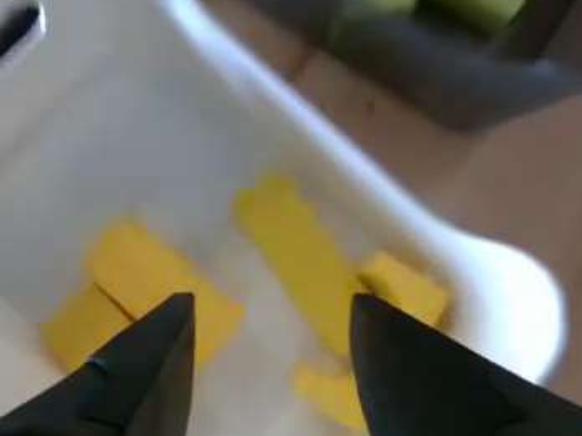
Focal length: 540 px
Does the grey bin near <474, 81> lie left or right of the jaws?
Right, judging by the image.
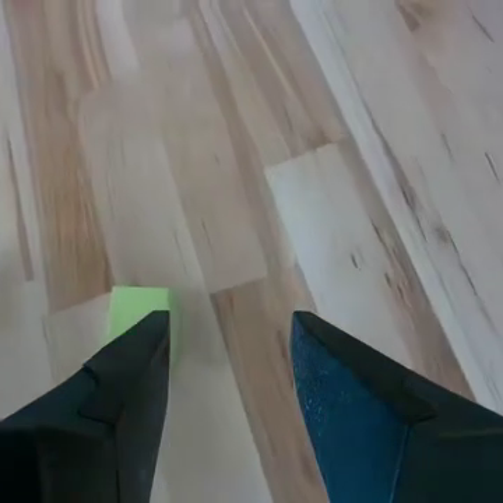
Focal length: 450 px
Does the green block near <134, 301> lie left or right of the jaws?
Left, judging by the image.
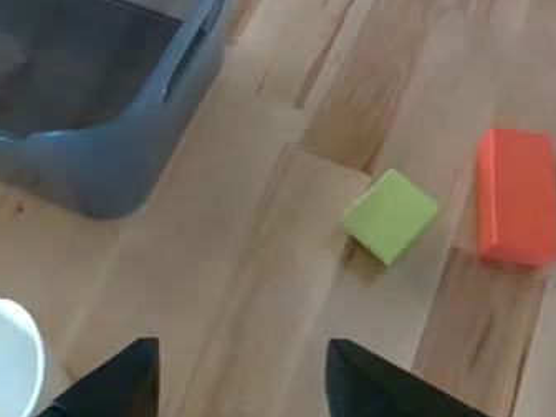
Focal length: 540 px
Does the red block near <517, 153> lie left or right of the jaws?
Right, judging by the image.
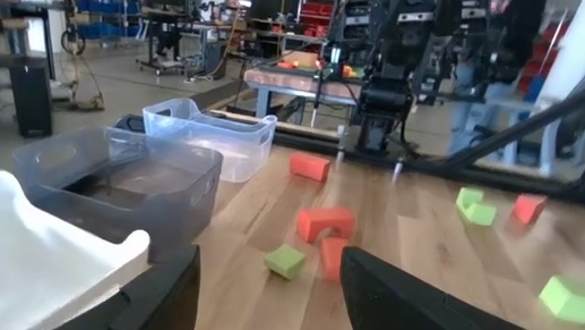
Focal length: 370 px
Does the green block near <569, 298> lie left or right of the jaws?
Right, judging by the image.
